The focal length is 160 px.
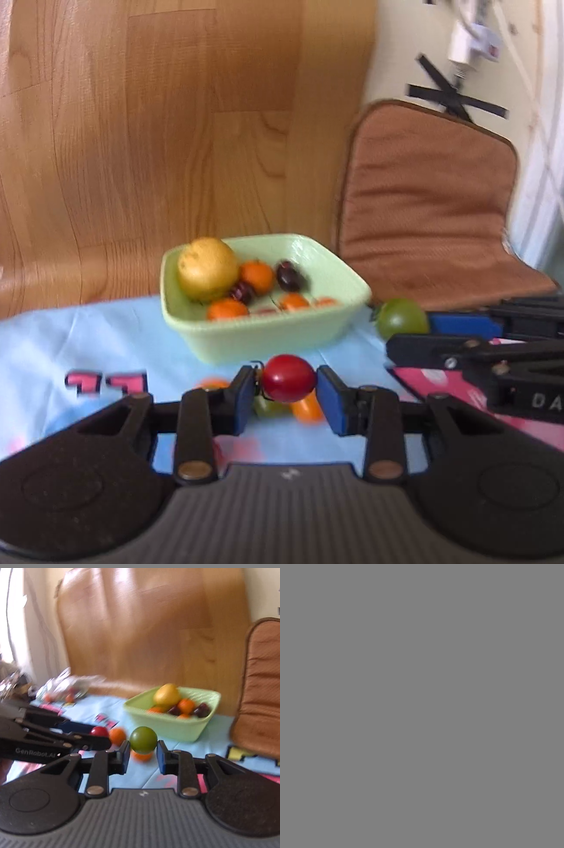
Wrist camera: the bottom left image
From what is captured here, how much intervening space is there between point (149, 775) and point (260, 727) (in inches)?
9.01

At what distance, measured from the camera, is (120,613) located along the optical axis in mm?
419

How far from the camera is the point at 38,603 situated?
60.7 centimetres

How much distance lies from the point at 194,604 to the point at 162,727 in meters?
0.275

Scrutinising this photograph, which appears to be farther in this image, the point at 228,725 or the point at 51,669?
the point at 51,669

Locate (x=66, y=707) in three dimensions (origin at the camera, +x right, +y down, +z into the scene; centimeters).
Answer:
(-23.7, -0.1, 48.1)

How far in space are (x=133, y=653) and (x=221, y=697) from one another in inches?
11.09

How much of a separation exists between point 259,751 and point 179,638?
305 millimetres

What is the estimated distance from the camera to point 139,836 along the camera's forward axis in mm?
34

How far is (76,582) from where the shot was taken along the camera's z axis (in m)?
0.452

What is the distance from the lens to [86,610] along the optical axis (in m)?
0.496

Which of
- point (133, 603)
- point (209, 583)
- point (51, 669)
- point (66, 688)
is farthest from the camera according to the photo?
point (51, 669)

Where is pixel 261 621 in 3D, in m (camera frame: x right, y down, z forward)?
(0.253, -0.178, 0.225)

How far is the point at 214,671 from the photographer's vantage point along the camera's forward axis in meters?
0.354

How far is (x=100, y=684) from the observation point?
22.52 inches

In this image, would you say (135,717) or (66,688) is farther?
(66,688)

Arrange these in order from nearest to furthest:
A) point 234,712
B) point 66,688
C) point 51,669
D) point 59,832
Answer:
point 59,832
point 234,712
point 66,688
point 51,669

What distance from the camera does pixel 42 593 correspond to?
0.596 m

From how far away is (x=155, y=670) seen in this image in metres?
0.452

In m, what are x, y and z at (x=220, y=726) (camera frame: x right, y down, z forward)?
(0.163, 0.038, 0.296)

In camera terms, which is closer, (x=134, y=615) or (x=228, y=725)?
(x=228, y=725)

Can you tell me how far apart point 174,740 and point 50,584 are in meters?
0.943

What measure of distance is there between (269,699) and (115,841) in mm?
378
